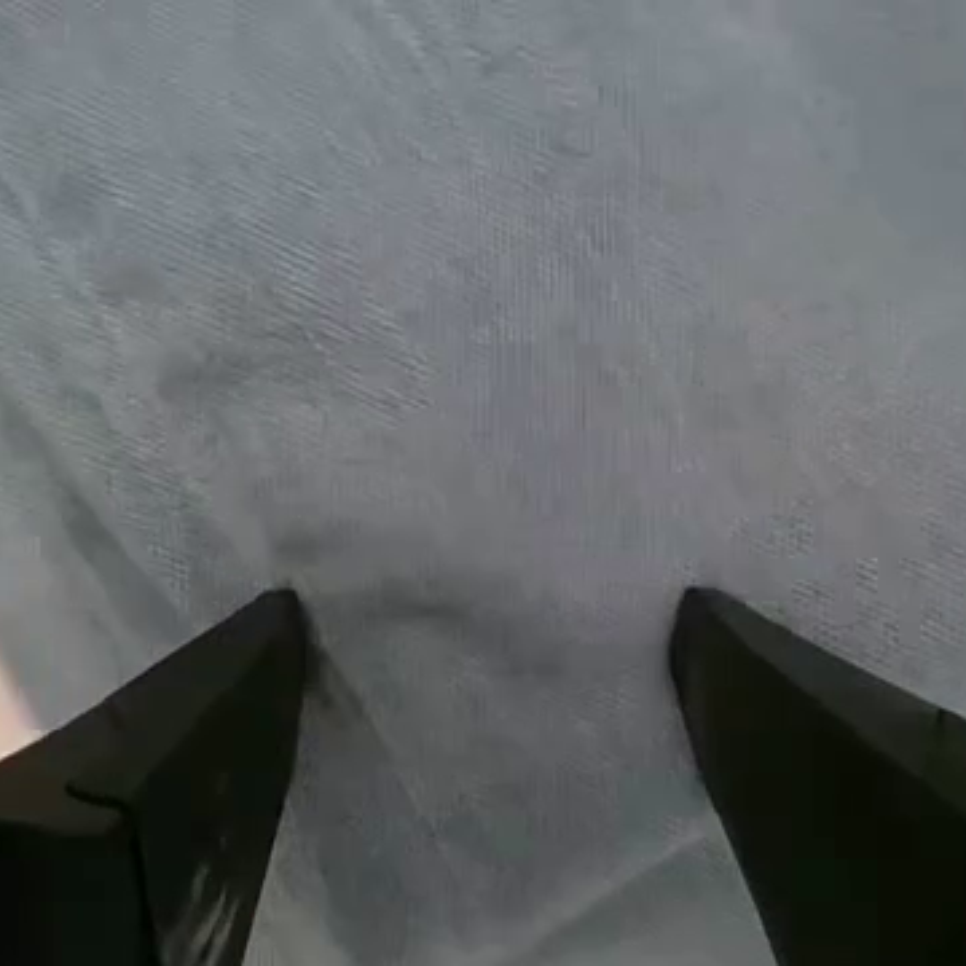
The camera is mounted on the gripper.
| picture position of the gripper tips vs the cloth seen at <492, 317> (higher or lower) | lower |
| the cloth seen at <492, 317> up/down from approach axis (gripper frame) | 37 mm up |
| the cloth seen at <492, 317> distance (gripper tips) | 39 mm |
